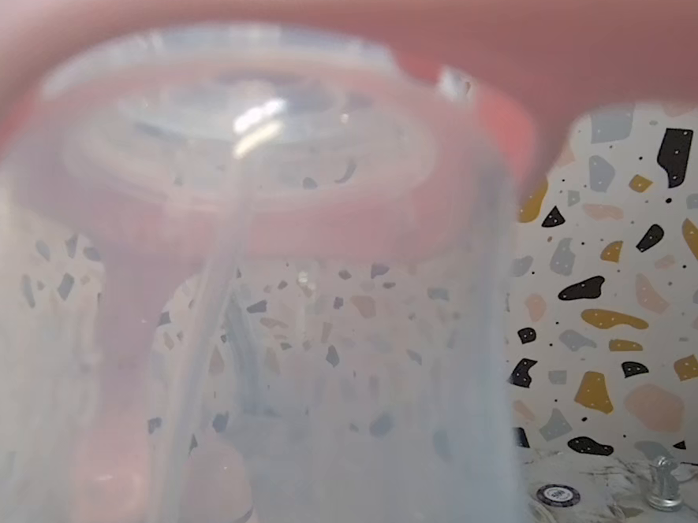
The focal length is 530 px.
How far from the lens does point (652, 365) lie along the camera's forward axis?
2.477 ft

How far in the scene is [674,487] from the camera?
0.637 metres

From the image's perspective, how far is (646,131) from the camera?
724mm

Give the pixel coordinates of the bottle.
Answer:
(240,422)

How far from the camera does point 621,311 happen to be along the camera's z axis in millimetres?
758

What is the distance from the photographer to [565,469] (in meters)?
0.699

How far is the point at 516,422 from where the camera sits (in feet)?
2.677

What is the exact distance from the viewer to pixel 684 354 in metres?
0.742

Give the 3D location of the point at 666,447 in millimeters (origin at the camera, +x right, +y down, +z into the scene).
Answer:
(382, 226, 761)

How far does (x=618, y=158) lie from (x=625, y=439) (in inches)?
13.02

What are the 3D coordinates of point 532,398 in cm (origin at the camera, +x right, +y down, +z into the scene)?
(24.3, 18.5, 80.5)

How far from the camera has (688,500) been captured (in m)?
0.624
